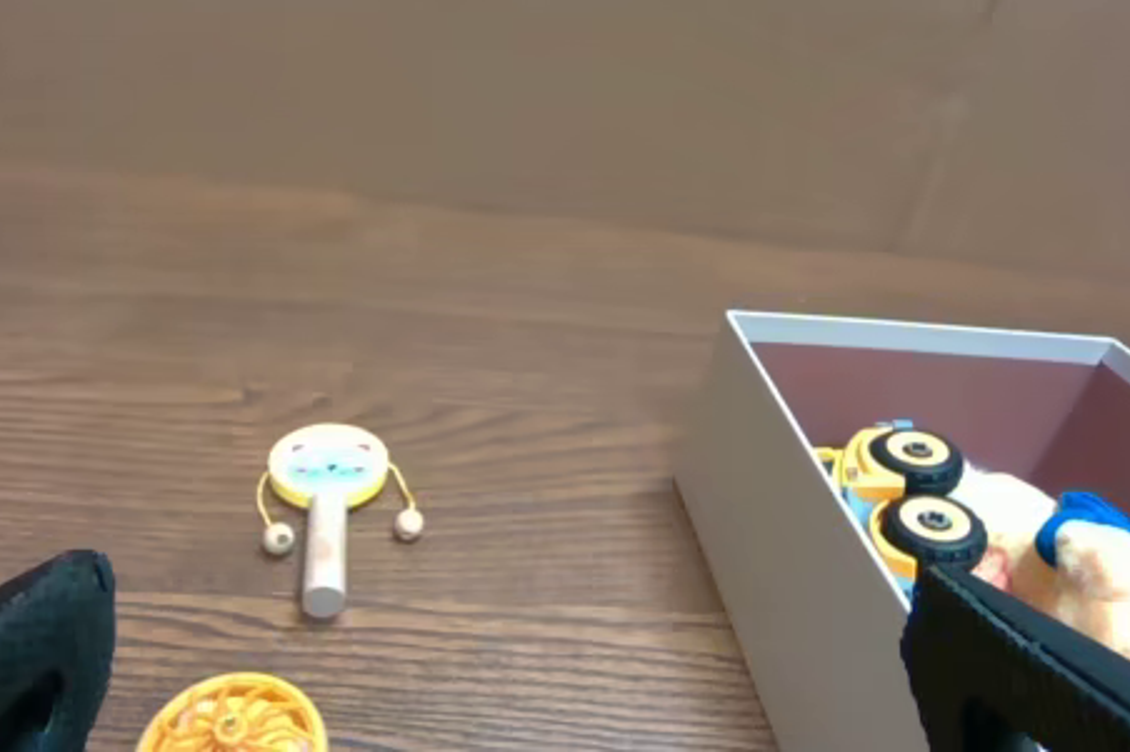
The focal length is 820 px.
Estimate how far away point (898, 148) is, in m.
0.618
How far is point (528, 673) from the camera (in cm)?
28.2
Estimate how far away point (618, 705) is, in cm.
27.5
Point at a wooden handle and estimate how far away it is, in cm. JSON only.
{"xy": [326, 513], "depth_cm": 31.3}
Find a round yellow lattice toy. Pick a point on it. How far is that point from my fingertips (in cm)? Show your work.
Where the fingertips would meet: at (508, 591), depth ≈ 9.5 cm
Round yellow lattice toy: at (243, 713), depth ≈ 22.8 cm
Ahead = object depth - fingertip depth = 22.8 - 9.5 = 13.3 cm
Right of the fingertips ≈ -7.6 cm
Down from the fingertips ≈ 8.2 cm
Distance = √(ahead² + right² + down²) = √(13.3² + (-7.6)² + 8.2²) = 17.4 cm
